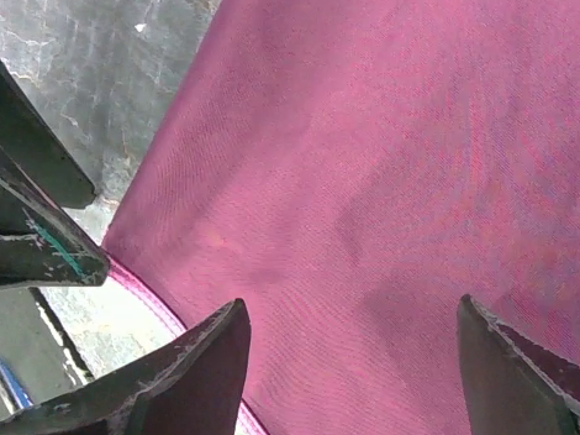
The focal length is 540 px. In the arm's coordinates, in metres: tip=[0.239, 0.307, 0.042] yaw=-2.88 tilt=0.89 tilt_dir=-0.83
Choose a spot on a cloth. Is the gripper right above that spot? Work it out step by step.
Cloth: pixel (558, 132)
Where the gripper would land: (403, 290)
Gap right in the image ≈ 0.047 m
Gap up in the image ≈ 0.049 m
Image right, in the arm's axes = (cos(yaw), sin(yaw)) = (cos(-2.88), sin(-2.88)) = (-0.966, -0.259)
Image up, in the arm's axes = (-sin(yaw), cos(yaw)) = (0.259, -0.966)
Move = gap right × image right + gap up × image up = 0.047 × (-0.966, -0.259) + 0.049 × (0.259, -0.966) = (-0.033, -0.060) m
Target = tip + move = (0.239, 0.307) + (-0.033, -0.060) = (0.206, 0.247) m
Distance to move = √((-0.033)² + (-0.060)²) = 0.068 m
Lined up (within 0.02 m)? 0.068 ≥ 0.02, so no
